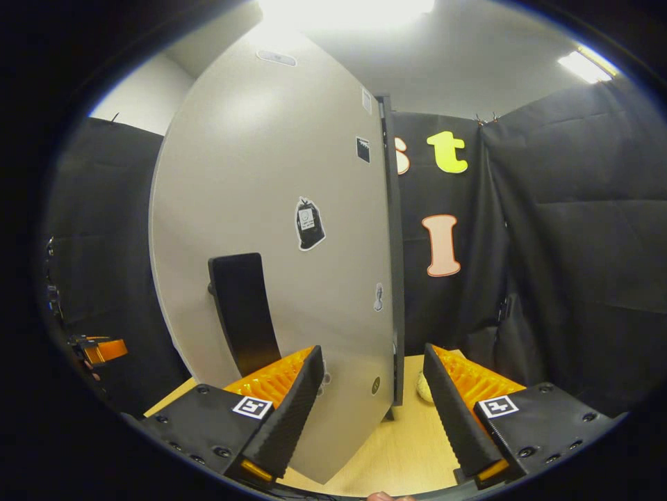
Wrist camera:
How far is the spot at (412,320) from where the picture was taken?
about 921 millimeters

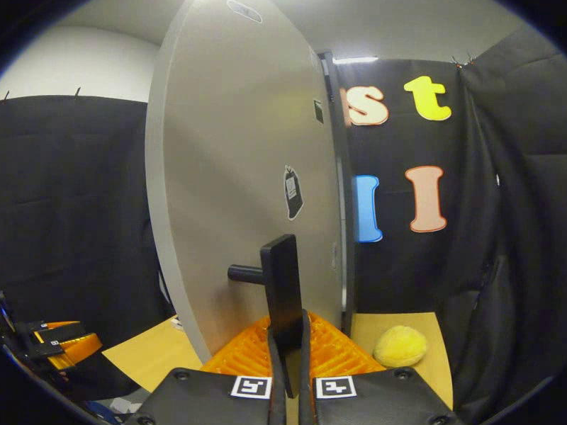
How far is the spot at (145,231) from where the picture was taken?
about 833 millimeters

